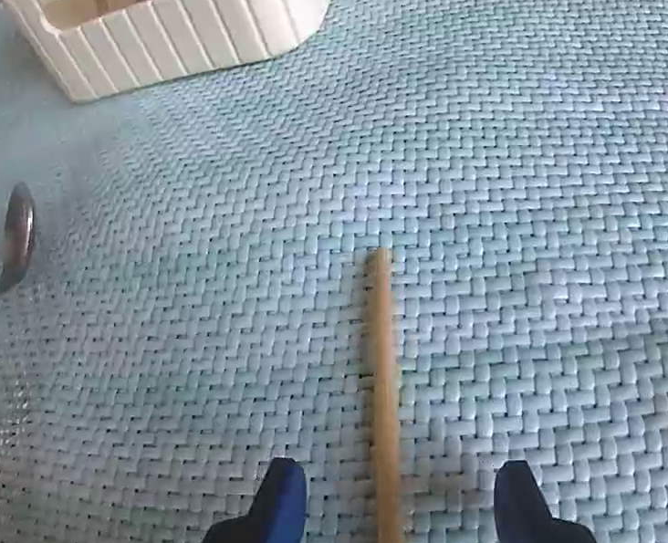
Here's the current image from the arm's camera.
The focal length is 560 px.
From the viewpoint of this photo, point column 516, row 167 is 18.0cm away.
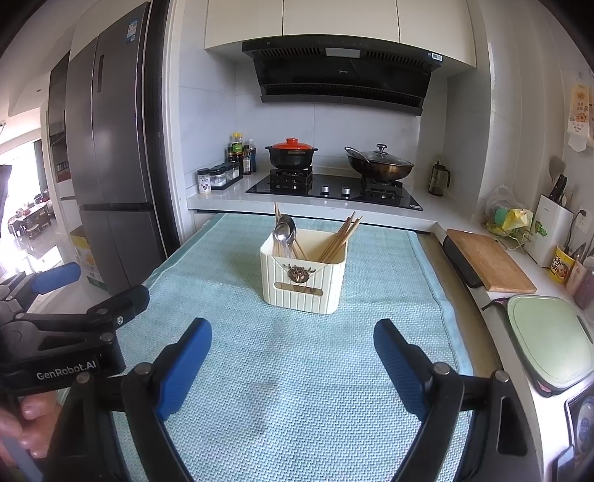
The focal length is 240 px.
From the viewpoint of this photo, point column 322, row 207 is 84.9cm away.
